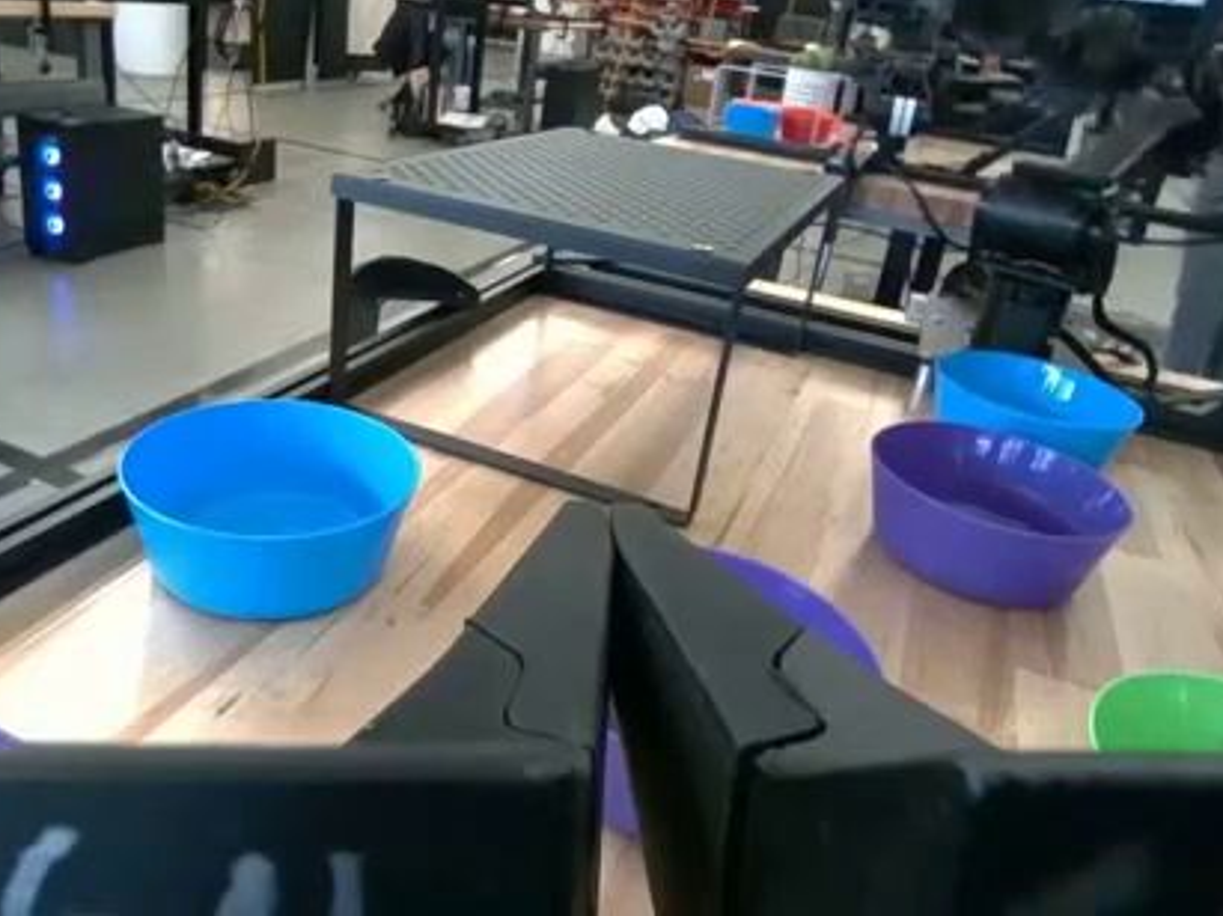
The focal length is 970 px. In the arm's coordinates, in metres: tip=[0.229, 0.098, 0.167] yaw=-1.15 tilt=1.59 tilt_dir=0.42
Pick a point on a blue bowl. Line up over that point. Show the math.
Blue bowl: at (272, 501)
Spot straight below the gripper: below the image
Error right in the image ≈ -0.108 m
Error up in the image ≈ 0.292 m
Image right, in the arm's axes = (cos(yaw), sin(yaw)) = (cos(-1.15), sin(-1.15)) = (0.408, -0.913)
Image up, in the arm's axes = (-sin(yaw), cos(yaw)) = (0.913, 0.408)
Move = error right × image right + error up × image up = -0.108 × (0.408, -0.913) + 0.292 × (0.913, 0.408) = (0.223, 0.218) m
Target = tip + move = (0.229, 0.098) + (0.223, 0.218) = (0.452, 0.316) m
Length of the move = √(0.223² + 0.218²) = 0.312 m
Lined up to begin with (within 0.02 m)? 0.312 ≥ 0.02, so no
